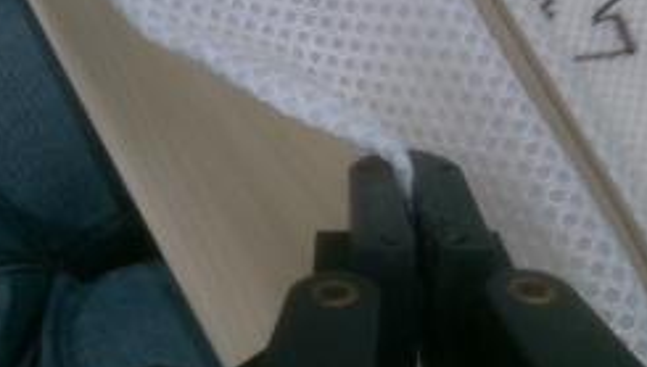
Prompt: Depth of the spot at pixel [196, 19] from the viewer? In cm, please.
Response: The spot at pixel [196, 19] appears at a camera distance of 11.2 cm.

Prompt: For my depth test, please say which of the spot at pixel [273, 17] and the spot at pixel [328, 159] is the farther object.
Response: Of the two, the spot at pixel [273, 17] and the spot at pixel [328, 159], the farther is the spot at pixel [328, 159].

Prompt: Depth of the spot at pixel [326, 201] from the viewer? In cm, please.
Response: The spot at pixel [326, 201] has a depth from the camera of 17.9 cm.

